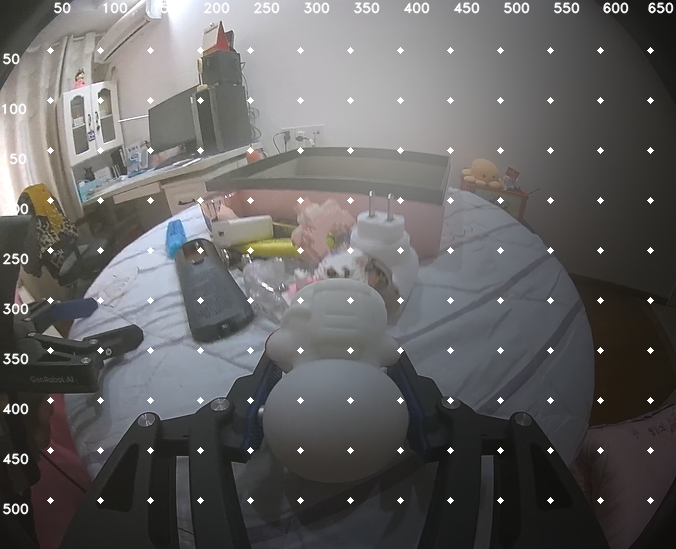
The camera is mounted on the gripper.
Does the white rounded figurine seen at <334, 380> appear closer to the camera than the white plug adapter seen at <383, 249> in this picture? yes
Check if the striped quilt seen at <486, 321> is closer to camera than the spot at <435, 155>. yes
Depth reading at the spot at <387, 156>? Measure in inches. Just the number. 15.1
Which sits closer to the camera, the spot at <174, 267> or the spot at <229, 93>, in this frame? spot at <174, 267>
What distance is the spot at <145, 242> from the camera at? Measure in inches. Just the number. 11.4
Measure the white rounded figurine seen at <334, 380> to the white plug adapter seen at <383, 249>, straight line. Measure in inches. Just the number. 3.7
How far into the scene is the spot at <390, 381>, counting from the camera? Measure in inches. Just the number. 3.1
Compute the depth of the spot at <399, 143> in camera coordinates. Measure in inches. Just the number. 45.3
